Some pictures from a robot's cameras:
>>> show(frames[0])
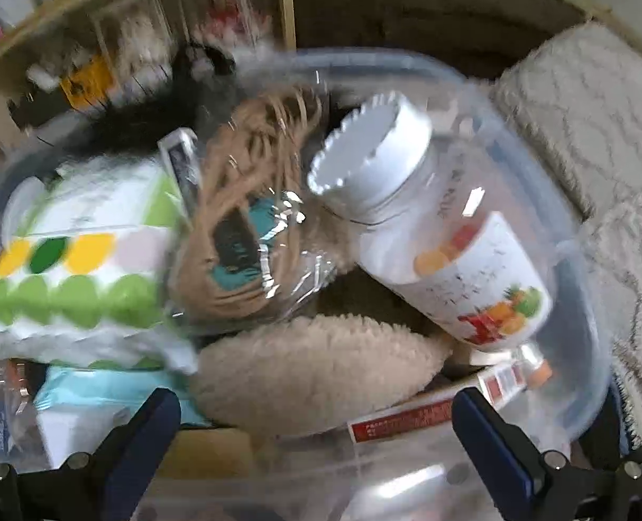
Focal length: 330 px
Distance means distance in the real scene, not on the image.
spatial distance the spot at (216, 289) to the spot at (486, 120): 19.1 cm
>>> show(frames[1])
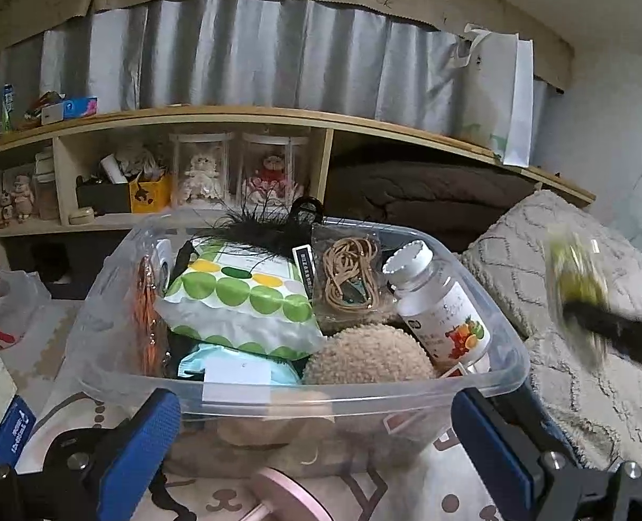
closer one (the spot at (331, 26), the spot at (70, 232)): the spot at (70, 232)
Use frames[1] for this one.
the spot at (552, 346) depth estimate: 44.1 cm
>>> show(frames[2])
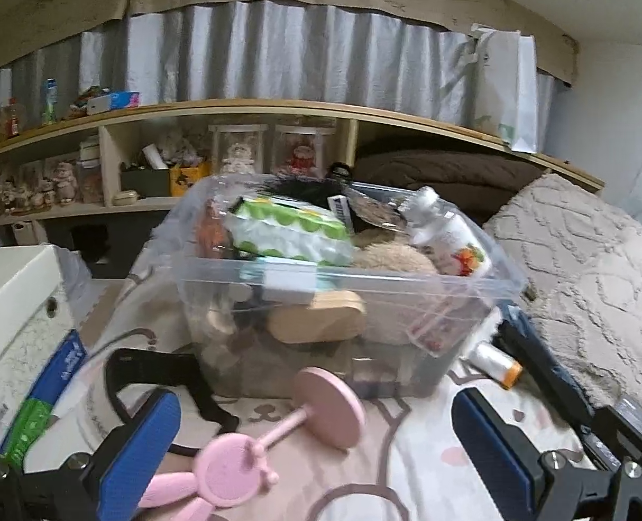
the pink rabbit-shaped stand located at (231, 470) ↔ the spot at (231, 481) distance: 1.2 cm
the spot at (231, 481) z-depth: 22.3 cm
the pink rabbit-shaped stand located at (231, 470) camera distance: 22.6 cm
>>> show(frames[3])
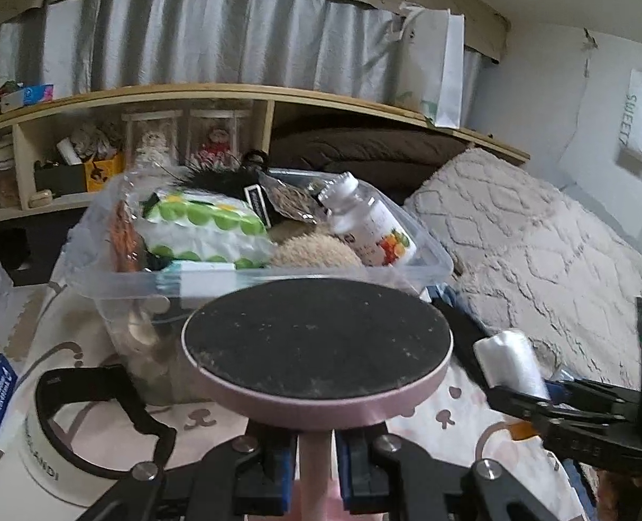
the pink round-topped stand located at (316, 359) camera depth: 8.3 cm
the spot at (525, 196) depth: 67.7 cm
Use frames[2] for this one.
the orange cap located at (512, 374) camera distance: 39.2 cm
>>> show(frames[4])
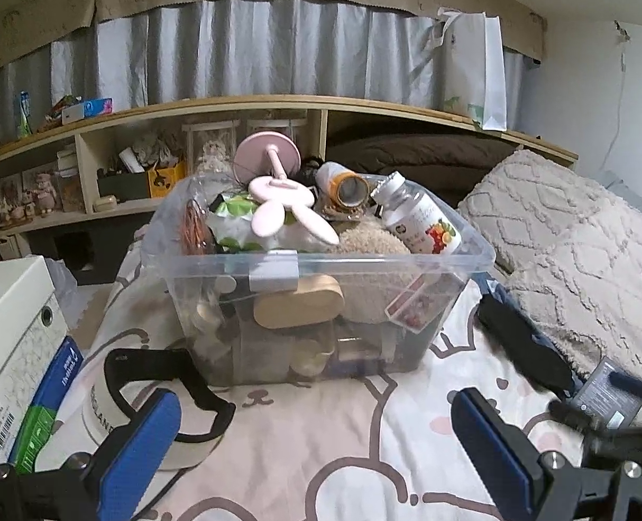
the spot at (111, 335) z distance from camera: 40.3 cm
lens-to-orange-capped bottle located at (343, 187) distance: 36.2 cm
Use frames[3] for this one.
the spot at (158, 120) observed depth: 74.0 cm
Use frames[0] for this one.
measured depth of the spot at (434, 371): 14.2 cm
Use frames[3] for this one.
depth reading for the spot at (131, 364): 27.5 cm
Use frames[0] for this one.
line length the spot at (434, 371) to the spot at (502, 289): 5.7 cm
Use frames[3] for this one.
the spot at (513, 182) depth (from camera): 71.8 cm
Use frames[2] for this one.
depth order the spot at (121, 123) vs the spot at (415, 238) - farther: the spot at (121, 123)
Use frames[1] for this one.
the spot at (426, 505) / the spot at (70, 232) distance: 97.7 cm
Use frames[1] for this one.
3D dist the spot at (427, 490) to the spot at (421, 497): 1.3 cm
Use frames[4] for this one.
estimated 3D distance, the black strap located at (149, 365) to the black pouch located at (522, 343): 53.9 cm
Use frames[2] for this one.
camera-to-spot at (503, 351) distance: 45.6 cm
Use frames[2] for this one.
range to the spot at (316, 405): 30.4 cm
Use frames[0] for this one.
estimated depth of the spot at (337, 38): 44.9 cm
